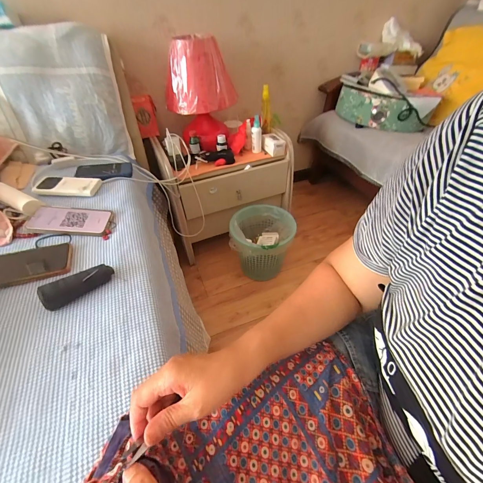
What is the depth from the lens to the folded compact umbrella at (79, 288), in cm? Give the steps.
Edges: (39, 300), (114, 273)
Actual span across the line of sight: about 13.6 cm
Apparent span = sqrt((114 - 39)^2 + (300 - 273)^2) = 80 px
Focal length: about 250 px
Distance from the camera = focal length * actual span / apparent span = 250 * 13.6 / 80 = 42.5 cm
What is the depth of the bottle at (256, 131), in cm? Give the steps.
Edges: (256, 114), (256, 153)
Actual span across the line of sight: about 15.0 cm
Apparent span = 153 - 114 = 39 px
Distance from the camera = focal length * actual span / apparent span = 250 * 15.0 / 39 = 96.2 cm
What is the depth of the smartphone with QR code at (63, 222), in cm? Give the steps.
Edges: (29, 218), (109, 223)
Actual span across the line of sight: about 17.9 cm
Apparent span = sqrt((109 - 29)^2 + (223 - 218)^2) = 80 px
Distance from the camera = focal length * actual span / apparent span = 250 * 17.9 / 80 = 55.9 cm
